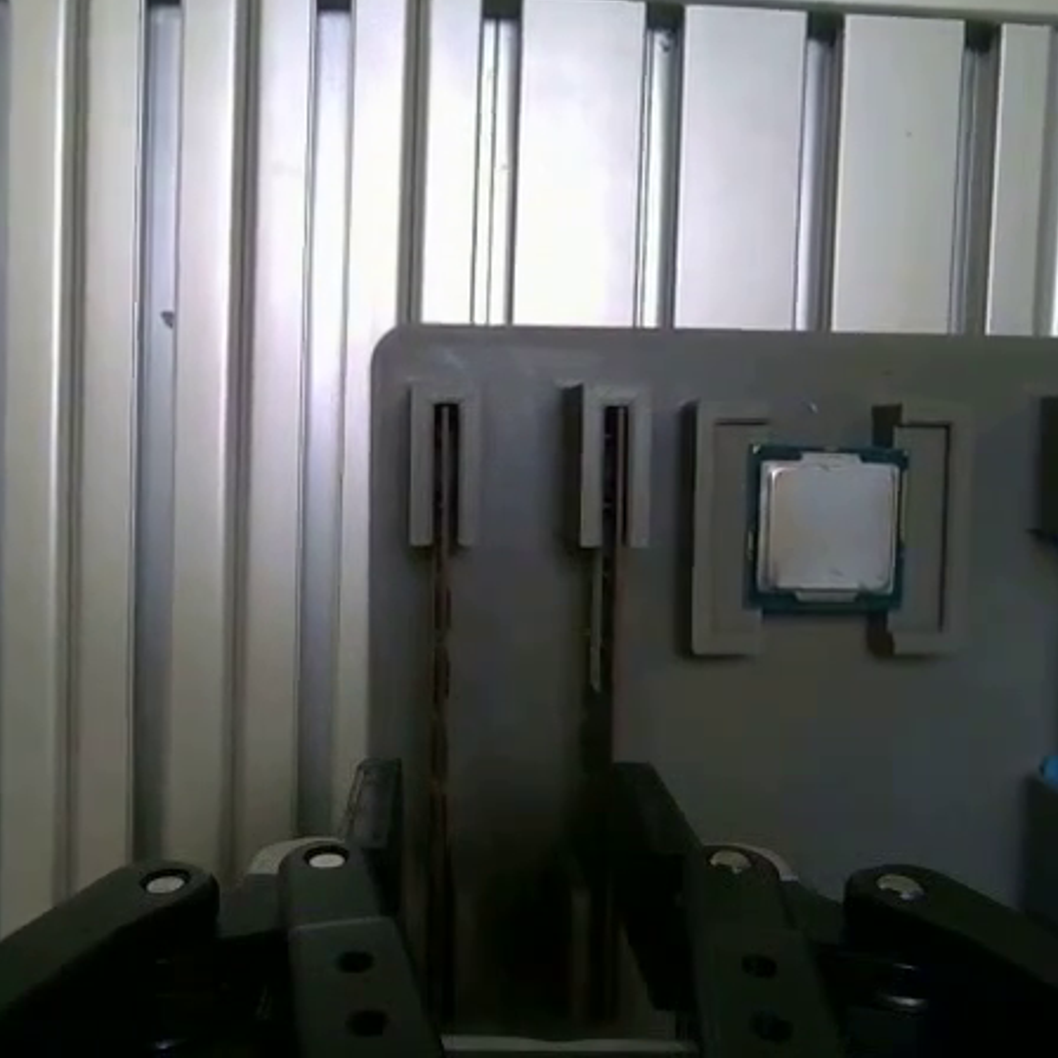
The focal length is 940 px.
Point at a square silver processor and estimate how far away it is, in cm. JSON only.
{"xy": [830, 504], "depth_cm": 21.0}
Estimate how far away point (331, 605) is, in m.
0.226
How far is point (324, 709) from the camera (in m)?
0.227
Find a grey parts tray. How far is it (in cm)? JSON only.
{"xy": [841, 740], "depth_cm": 22.5}
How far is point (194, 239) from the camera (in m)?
0.221
